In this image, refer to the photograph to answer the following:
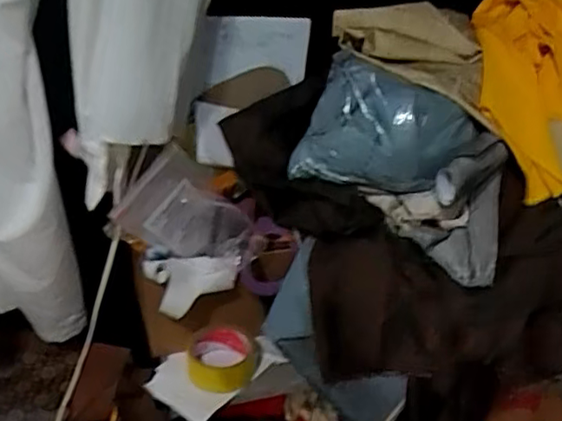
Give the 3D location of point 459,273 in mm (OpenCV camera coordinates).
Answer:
(257, 91, 852)

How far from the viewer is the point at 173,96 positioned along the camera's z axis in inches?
29.44

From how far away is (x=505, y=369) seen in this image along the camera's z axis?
85.6 centimetres

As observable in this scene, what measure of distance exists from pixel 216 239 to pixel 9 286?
0.34 meters

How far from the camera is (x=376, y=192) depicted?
2.820 ft

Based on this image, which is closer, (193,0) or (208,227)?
(193,0)

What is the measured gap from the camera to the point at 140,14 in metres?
0.70

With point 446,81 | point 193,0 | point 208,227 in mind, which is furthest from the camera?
point 446,81

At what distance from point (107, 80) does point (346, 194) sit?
34.8 centimetres

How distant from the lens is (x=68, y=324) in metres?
0.98

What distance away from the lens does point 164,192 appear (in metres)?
0.79

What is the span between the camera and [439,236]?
0.86 meters

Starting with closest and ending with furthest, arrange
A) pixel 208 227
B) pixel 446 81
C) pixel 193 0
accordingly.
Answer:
pixel 193 0 → pixel 208 227 → pixel 446 81

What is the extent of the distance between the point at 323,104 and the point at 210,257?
0.27 metres

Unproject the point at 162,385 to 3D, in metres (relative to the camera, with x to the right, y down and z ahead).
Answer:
(-0.164, 0.243, 0.837)

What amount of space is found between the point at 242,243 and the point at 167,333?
182 millimetres

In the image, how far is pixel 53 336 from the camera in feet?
3.24

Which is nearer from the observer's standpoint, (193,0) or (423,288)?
(193,0)

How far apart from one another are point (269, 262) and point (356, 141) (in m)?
0.22

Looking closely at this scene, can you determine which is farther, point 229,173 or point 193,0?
point 229,173

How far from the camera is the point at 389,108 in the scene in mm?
829

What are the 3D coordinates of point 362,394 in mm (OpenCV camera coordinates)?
(118, 268, 866)

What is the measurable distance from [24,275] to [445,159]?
0.63m
